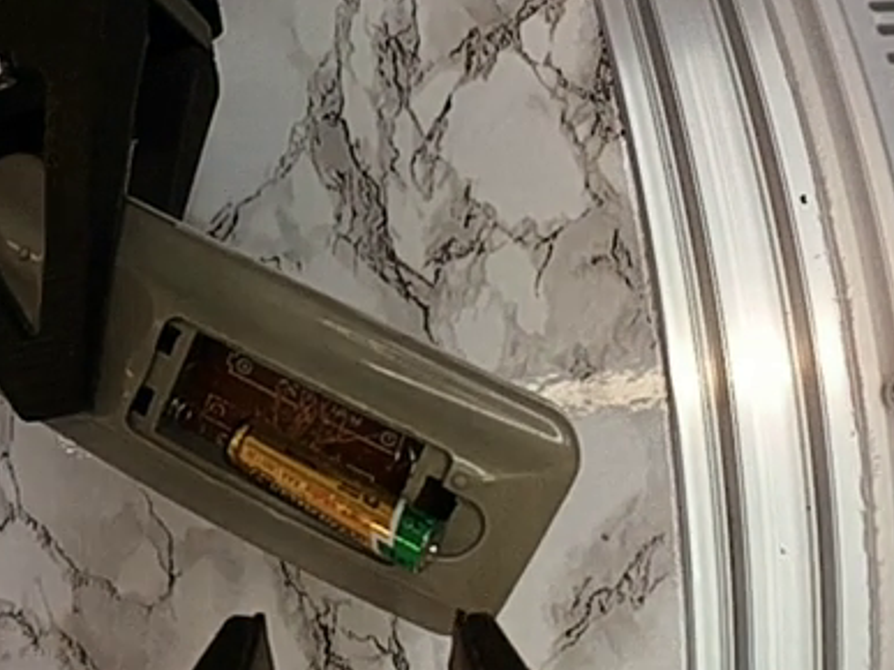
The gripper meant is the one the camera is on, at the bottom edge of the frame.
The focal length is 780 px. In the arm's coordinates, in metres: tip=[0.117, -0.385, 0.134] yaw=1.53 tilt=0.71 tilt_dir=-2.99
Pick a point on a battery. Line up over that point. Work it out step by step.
Battery: pixel (375, 518)
Where the gripper would land: (396, 599)
Error right in the picture ~ -0.003 m
Error up in the picture ~ 0.016 m
Picture right, in the arm's axes = (cos(yaw), sin(yaw)) = (cos(1.53), sin(1.53)) = (0.041, 0.999)
Picture up, in the arm's axes = (-sin(yaw), cos(yaw)) = (-0.999, 0.041)
Move = error right * picture right + error up * picture up = -0.003 * (0.041, 0.999) + 0.016 * (-0.999, 0.041) = (-0.016, -0.002) m
New position = tip + move = (0.117, -0.385) + (-0.016, -0.002) = (0.101, -0.387) m
Length of the move = sqrt((-0.016)**2 + (-0.002)**2) = 0.016 m
Lined up before moving (within 0.02 m)? 0.016 < 0.02, so yes
